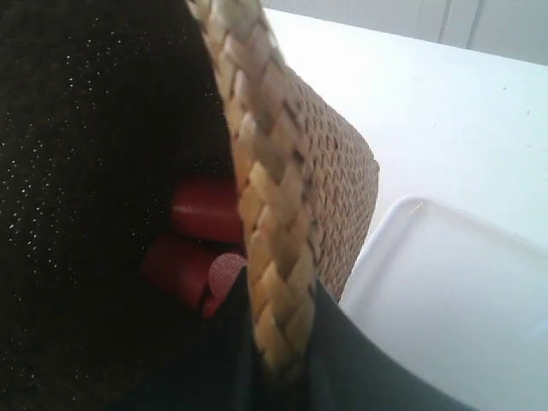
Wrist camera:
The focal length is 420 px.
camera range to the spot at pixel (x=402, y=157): 45.8cm
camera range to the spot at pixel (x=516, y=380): 32.2cm
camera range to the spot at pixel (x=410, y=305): 36.5cm
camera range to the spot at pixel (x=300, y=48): 58.9cm
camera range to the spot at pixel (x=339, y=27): 60.8cm
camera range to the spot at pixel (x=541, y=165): 43.3cm
